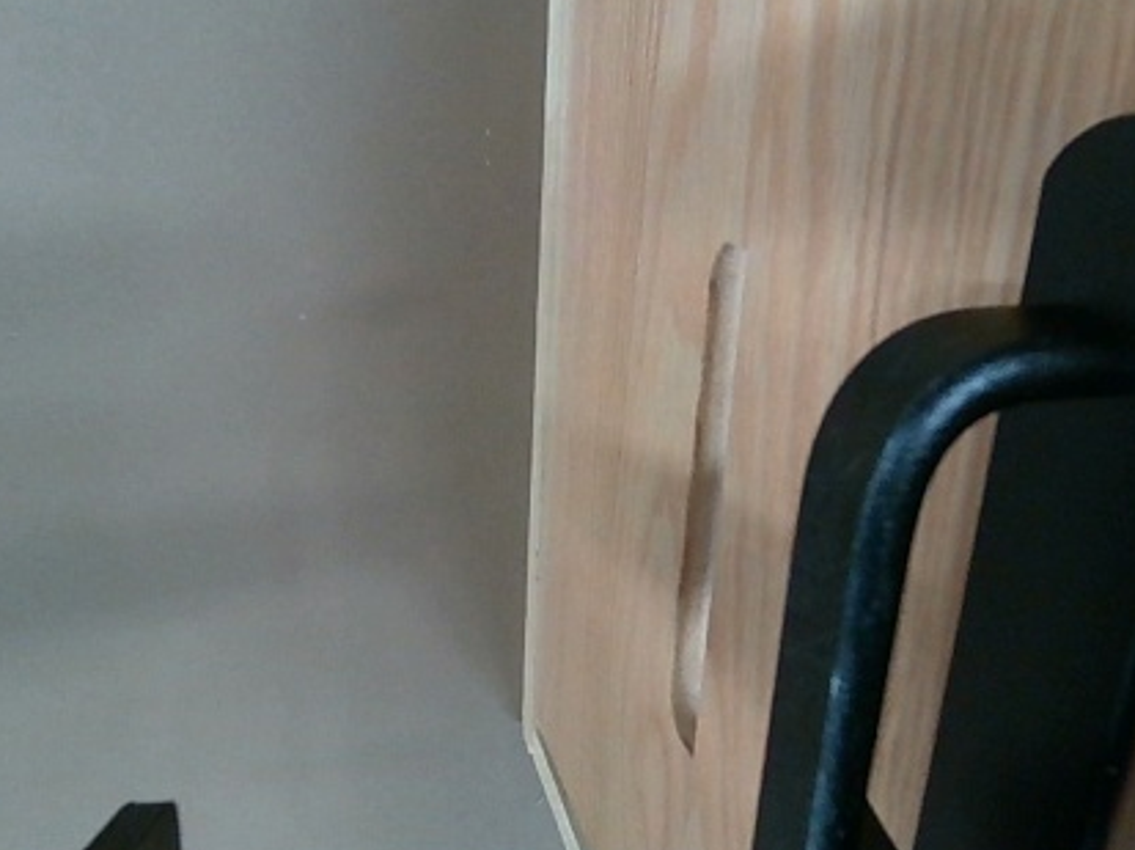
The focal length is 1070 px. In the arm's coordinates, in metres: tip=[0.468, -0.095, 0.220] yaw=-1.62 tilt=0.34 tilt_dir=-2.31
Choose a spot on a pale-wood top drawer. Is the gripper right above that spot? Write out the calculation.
Pale-wood top drawer: at (886, 78)
Where the gripper would land: (356, 350)
Error right in the picture ≈ 0.071 m
Error up in the picture ≈ 0.097 m
Picture right, in the arm's axes = (cos(yaw), sin(yaw)) = (cos(-1.62), sin(-1.62)) = (-0.049, -0.999)
Picture up, in the arm's axes = (-sin(yaw), cos(yaw)) = (0.999, -0.049)
Move = error right × picture right + error up × picture up = 0.071 × (-0.049, -0.999) + 0.097 × (0.999, -0.049) = (0.093, -0.076) m
Goal = tip + move = (0.468, -0.095) + (0.093, -0.076) = (0.561, -0.171) m
Length of the move = √(0.093² + (-0.076)²) = 0.120 m
Lined up (within 0.02 m)? 0.120 ≥ 0.02, so no
